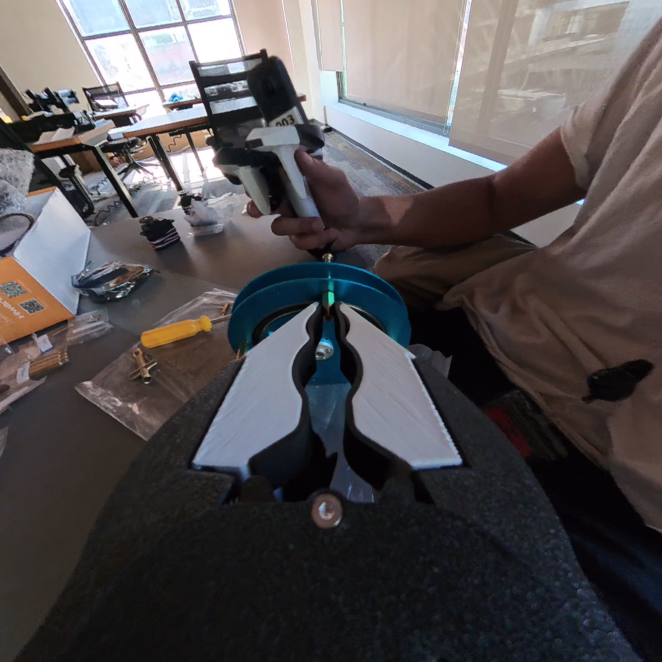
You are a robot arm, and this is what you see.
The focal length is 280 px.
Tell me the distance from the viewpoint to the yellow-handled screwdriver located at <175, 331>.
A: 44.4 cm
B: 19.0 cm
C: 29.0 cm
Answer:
C
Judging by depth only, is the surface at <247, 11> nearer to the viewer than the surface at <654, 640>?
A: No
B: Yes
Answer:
A
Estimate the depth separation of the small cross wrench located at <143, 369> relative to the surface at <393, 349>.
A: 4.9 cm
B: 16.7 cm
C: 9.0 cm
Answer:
B
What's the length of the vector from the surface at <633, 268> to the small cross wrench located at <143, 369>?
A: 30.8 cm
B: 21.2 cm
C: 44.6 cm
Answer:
C
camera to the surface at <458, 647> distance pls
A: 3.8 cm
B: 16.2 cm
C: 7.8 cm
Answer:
A
